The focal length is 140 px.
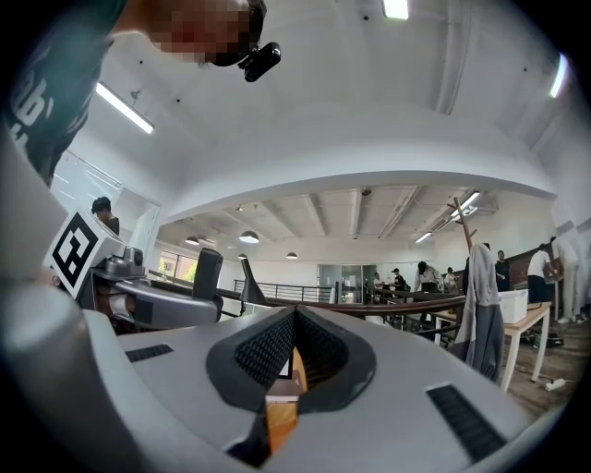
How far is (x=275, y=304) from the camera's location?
104.8 cm

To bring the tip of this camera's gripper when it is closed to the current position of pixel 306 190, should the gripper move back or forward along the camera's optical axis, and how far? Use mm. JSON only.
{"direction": "forward", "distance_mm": 1401}

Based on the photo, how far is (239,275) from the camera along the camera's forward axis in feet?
21.01

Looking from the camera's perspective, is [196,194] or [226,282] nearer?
[196,194]

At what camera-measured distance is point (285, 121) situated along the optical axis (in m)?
1.88

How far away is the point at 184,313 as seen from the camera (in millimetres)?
88

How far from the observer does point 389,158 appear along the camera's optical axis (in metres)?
1.14

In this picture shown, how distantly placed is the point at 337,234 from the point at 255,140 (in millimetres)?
5251

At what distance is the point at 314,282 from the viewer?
6017mm

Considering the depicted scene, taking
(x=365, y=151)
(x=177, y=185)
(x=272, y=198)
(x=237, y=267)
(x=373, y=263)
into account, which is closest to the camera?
(x=365, y=151)

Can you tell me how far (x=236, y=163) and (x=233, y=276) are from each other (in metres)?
5.72

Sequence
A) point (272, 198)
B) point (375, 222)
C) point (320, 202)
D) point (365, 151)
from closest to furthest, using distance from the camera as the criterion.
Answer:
point (365, 151), point (272, 198), point (320, 202), point (375, 222)

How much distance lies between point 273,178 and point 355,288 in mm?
5956

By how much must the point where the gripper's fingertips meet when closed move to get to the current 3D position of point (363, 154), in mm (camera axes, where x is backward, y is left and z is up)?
(-1143, -692, 914)

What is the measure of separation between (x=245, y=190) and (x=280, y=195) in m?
0.45

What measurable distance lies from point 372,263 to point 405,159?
536.9cm

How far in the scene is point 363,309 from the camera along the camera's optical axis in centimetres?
87.9

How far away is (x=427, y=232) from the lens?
166.95 inches

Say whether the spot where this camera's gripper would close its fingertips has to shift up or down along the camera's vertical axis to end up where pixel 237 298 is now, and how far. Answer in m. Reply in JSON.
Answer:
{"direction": "down", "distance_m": 0.540}

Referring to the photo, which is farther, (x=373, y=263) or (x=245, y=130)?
(x=373, y=263)

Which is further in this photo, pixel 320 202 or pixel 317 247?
pixel 317 247

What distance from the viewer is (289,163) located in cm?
153.1

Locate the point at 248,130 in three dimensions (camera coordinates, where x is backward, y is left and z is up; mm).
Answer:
(-2145, 900, 1983)

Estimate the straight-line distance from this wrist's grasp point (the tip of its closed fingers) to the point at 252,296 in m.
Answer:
0.65

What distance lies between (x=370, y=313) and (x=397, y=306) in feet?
0.68

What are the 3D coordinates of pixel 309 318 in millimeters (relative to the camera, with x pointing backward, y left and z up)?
(-89, -9, -56)

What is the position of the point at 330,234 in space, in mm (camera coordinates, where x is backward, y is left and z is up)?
(-6404, -1525, 155)
